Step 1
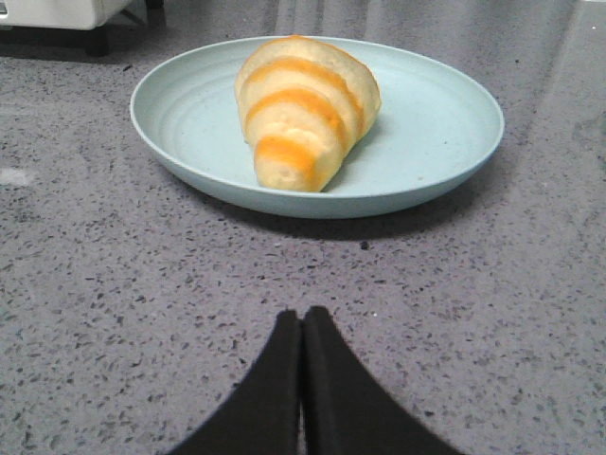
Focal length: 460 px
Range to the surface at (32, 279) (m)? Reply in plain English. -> Its depth is about 0.178m.
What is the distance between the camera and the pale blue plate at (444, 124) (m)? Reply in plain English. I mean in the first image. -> That's 0.285m.
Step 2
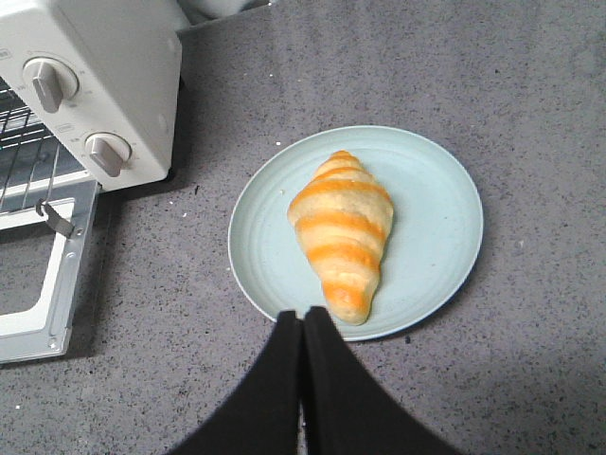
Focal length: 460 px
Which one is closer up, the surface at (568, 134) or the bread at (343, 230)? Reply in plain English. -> The bread at (343, 230) is nearer.
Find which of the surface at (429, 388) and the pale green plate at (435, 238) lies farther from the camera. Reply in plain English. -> I think the pale green plate at (435, 238).
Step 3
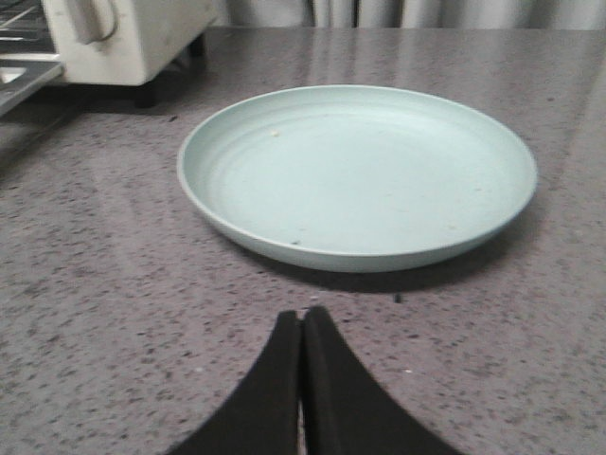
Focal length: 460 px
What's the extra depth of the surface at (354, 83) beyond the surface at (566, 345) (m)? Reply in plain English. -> 0.252m farther.
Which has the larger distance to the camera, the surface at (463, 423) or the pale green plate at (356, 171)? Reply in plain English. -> The pale green plate at (356, 171), I'd say.
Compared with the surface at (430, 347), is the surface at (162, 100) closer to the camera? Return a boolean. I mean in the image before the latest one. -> False
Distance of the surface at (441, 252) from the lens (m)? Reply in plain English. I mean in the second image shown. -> That's 0.356m.
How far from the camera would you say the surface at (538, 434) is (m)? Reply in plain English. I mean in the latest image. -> 0.159m from the camera.
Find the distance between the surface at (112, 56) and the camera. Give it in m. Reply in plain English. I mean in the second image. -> 0.377m from the camera.
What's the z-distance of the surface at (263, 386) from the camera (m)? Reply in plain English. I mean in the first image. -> The camera is 0.079m from the surface at (263, 386).
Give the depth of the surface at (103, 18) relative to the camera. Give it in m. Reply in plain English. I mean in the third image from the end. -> 0.334m, roughly.
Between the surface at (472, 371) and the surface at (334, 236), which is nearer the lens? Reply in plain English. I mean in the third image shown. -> The surface at (472, 371).
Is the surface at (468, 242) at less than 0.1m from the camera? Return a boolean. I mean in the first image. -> False
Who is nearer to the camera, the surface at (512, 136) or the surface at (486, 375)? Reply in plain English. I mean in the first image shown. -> Closer: the surface at (486, 375)
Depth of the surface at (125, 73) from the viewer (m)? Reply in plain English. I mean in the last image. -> I'd estimate 0.352m.
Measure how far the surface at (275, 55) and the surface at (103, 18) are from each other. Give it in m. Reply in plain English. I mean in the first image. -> About 0.163m, straight-line.
